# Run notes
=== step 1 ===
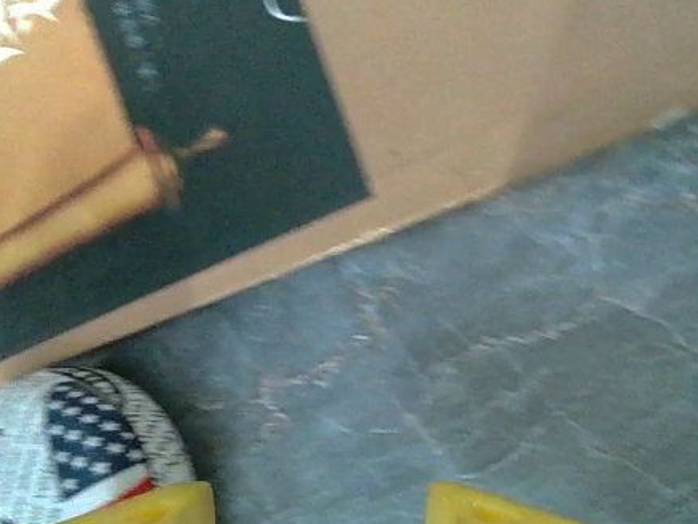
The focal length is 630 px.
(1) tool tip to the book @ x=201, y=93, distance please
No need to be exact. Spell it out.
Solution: seventy-three millimetres
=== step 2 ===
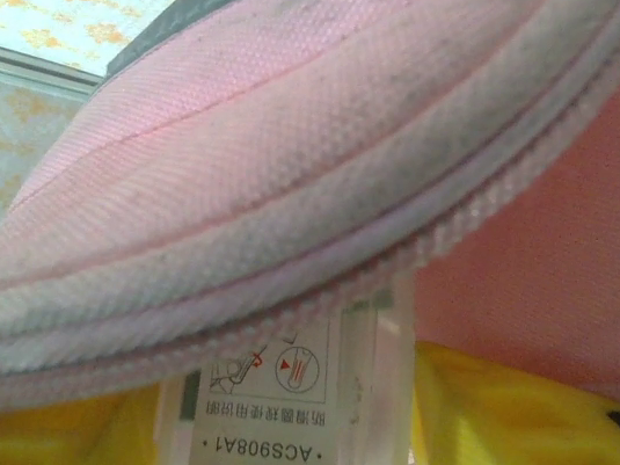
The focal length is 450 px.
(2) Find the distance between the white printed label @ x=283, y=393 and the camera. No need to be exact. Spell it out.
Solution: eighty-three millimetres
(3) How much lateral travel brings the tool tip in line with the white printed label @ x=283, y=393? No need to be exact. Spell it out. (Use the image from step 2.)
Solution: left: one millimetre
